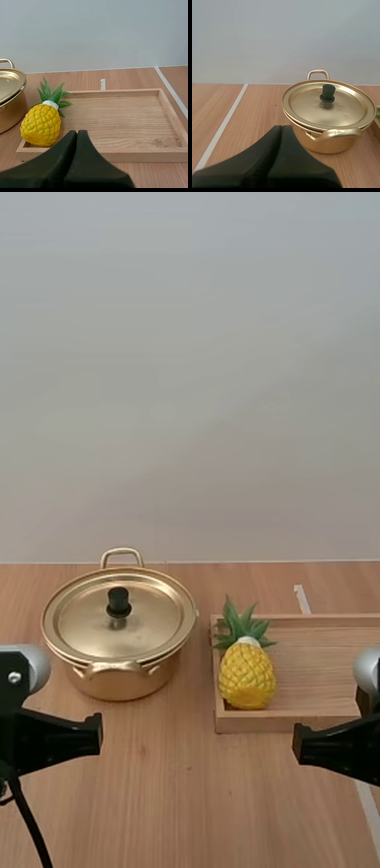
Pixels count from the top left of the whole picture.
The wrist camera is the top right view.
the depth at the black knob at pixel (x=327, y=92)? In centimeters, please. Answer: 26.1 cm
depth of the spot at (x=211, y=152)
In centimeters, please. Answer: 27.6 cm
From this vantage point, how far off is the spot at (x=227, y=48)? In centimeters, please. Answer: 44.3 cm
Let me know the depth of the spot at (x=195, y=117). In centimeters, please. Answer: 35.9 cm
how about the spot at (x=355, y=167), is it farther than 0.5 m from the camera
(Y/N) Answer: N
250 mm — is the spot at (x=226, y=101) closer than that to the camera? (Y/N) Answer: N
